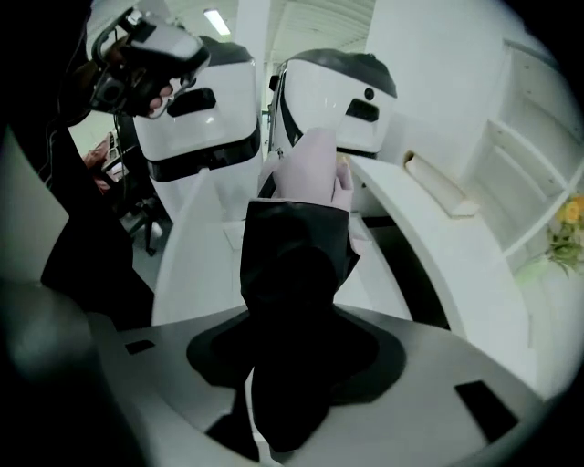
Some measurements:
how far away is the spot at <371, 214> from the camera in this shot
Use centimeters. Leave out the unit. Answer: 36.2
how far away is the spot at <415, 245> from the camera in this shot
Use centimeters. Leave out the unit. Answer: 13.3
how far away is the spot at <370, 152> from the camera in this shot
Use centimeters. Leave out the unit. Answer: 65.1
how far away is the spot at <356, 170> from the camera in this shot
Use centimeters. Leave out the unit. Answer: 23.1
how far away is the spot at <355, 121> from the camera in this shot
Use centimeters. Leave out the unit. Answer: 48.9
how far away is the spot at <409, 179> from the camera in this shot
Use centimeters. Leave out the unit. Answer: 22.8
